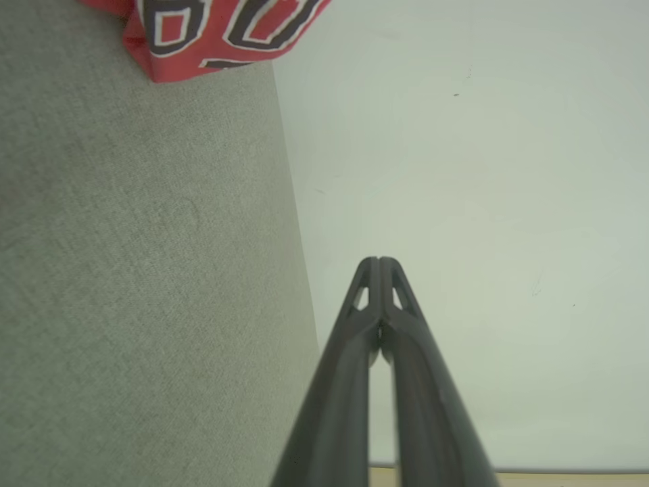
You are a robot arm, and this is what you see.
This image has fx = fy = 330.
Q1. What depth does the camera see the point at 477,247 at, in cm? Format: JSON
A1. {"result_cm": 58.3}

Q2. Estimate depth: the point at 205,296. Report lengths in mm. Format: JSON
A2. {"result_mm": 232}

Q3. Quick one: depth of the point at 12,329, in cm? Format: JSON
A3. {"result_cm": 12.3}

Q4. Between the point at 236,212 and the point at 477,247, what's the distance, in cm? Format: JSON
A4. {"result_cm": 47.2}

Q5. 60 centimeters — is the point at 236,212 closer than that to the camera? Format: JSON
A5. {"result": true}

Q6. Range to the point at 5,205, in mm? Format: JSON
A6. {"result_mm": 120}

